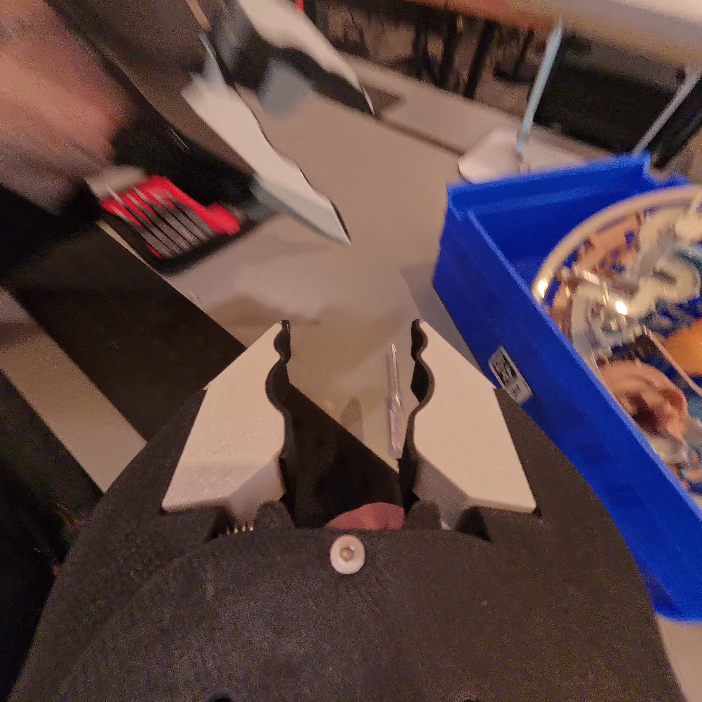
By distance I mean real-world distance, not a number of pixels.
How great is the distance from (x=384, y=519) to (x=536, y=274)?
310mm

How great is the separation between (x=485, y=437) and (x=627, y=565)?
0.104 ft

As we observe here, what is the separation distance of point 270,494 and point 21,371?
32.3 centimetres

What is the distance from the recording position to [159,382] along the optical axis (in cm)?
23.0

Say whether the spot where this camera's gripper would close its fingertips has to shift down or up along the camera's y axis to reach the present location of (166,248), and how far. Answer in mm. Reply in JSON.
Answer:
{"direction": "up", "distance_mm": 97}

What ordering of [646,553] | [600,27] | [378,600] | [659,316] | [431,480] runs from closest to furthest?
[378,600] → [431,480] → [646,553] → [659,316] → [600,27]

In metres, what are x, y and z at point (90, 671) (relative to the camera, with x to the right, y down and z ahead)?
(-0.034, 0.041, 0.038)

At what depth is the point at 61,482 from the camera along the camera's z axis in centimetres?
22.6

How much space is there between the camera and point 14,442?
0.760 ft

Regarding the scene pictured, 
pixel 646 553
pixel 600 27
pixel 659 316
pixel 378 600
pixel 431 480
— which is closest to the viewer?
pixel 378 600

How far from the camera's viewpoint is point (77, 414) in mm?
239

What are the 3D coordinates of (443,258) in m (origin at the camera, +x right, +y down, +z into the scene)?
(0.088, -0.088, 0.282)

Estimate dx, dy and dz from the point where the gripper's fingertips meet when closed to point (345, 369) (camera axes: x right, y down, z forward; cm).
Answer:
(-0.6, 3.2, 11.7)

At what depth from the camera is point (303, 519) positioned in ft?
0.62

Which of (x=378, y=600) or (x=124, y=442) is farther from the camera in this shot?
(x=124, y=442)

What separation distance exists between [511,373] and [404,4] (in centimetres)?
201.8

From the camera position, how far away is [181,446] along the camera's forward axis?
72 millimetres

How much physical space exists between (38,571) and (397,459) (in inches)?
9.91

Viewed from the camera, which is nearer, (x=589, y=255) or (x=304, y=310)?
(x=589, y=255)

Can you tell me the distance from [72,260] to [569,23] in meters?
0.56

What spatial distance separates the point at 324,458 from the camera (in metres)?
0.21

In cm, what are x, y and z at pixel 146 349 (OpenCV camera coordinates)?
(-16.9, -0.1, 24.4)

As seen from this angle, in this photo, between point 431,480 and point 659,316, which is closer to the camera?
point 431,480

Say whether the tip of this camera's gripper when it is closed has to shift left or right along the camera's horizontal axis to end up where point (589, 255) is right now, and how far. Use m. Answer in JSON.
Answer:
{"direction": "right", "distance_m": 0.177}

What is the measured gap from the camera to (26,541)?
0.645 ft

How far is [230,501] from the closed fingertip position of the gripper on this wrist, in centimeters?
10.5

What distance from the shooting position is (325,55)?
0.607 ft
